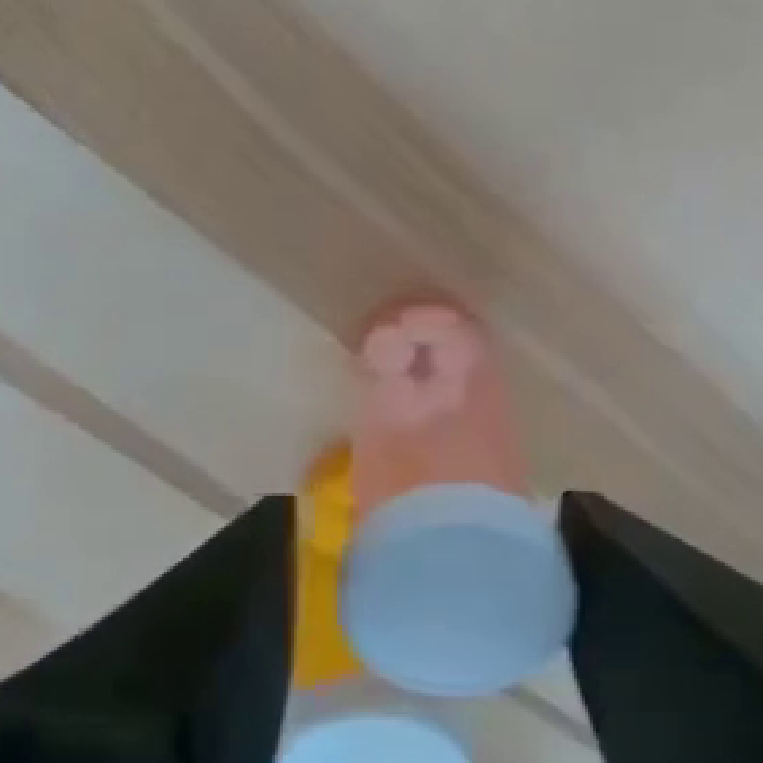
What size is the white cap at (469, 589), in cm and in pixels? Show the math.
Physical span ≈ 2.5 cm
Opposite edges: (343, 589), (575, 589)
Span in pixels = 575 - 343 = 232 px
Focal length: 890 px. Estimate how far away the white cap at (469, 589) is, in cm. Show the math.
Depth = focal length · physical span / span in pixels = 890 · 2.5 / 232 = 9.6 cm
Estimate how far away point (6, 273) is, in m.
0.158
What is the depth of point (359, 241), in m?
0.154
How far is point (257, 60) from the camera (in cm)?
13.8
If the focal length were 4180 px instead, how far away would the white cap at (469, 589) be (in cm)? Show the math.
Depth = focal length · physical span / span in pixels = 4180 · 2.5 / 232 = 45.0 cm
